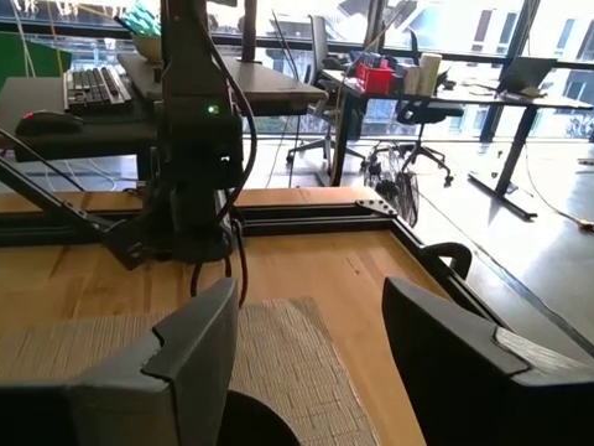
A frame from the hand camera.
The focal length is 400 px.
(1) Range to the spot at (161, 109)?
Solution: About 0.35 m.
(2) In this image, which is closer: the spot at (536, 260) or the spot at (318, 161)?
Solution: The spot at (536, 260), by the look of it.
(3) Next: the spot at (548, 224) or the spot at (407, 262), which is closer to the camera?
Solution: The spot at (407, 262).
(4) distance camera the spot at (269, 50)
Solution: Maybe 3.31 m.
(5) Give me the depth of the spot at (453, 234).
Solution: Maybe 2.52 m.
